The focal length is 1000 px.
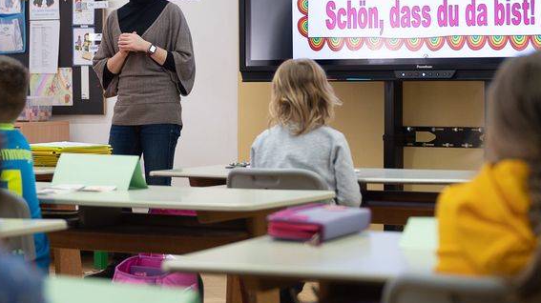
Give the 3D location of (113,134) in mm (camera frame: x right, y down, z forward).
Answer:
(-674, -72, 4307)

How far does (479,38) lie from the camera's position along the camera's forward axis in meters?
4.45

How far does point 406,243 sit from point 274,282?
0.24 metres

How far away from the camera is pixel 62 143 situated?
4.59 m

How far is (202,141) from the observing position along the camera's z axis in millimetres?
5302

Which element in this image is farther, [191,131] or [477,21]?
[191,131]

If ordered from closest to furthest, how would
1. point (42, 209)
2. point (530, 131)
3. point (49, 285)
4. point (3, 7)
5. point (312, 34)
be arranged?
point (49, 285), point (530, 131), point (42, 209), point (312, 34), point (3, 7)

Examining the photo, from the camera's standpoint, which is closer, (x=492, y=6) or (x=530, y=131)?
(x=530, y=131)

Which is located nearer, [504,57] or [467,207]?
[467,207]

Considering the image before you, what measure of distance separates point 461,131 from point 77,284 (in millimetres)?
3831

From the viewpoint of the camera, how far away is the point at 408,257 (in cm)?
161

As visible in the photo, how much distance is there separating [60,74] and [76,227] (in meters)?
2.66

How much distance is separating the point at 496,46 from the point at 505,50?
0.04m

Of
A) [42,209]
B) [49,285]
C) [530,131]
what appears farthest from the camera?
[42,209]

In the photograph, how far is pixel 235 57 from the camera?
204 inches

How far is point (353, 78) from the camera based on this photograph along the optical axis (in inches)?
181

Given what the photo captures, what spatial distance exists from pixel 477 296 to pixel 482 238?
106 millimetres

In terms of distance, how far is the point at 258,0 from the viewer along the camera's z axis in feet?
15.8

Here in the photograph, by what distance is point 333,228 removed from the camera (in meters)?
1.78

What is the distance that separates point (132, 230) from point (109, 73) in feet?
5.13

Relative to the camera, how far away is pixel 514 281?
112 centimetres

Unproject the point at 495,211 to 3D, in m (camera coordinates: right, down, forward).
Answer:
(0.28, 0.07, 1.25)

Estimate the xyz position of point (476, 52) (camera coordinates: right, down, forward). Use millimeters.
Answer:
(923, -442, 4455)
